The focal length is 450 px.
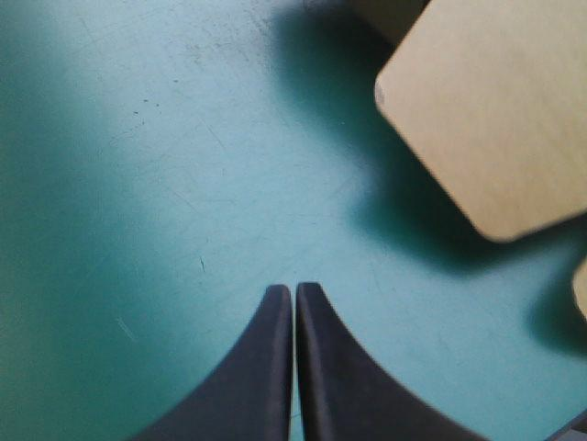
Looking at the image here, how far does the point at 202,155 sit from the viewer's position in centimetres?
32.7

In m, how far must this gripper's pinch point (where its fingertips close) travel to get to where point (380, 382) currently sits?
0.049

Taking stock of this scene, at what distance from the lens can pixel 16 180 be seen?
0.313 metres

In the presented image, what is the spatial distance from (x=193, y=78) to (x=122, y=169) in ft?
0.328

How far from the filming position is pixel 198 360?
0.820 feet

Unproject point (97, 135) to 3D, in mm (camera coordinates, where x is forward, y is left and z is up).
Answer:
(336, 141, 46)

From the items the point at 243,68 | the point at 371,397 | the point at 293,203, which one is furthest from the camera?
the point at 243,68

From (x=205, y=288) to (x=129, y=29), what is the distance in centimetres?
25.6

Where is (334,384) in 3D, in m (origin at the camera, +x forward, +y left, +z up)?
(0.073, -0.007, -0.030)

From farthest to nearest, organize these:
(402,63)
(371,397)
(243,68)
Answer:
1. (243,68)
2. (402,63)
3. (371,397)

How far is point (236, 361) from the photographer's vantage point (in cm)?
8.1

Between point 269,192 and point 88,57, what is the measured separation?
0.203m

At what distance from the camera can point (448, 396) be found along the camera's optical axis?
242 mm

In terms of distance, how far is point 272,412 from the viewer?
64 mm

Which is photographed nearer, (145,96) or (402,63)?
(402,63)

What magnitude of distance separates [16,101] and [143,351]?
0.228 m

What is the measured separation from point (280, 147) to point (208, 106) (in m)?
0.069

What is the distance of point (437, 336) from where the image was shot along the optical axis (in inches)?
10.20

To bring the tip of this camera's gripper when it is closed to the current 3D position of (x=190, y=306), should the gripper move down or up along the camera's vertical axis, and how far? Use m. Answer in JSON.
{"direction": "down", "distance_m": 0.032}

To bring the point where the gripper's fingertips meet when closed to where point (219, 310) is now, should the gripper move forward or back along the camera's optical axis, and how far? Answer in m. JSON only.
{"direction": "forward", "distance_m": 0.145}

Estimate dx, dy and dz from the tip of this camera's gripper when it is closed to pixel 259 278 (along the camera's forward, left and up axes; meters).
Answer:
(0.156, 0.020, -0.018)

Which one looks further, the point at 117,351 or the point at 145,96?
the point at 145,96

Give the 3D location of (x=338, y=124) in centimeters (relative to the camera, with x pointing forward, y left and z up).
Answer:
(34.6, -3.8, 5.6)

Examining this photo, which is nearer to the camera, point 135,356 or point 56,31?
point 135,356

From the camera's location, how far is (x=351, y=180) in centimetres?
31.7

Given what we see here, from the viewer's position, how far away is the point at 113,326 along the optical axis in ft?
0.851

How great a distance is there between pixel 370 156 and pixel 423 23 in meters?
0.113
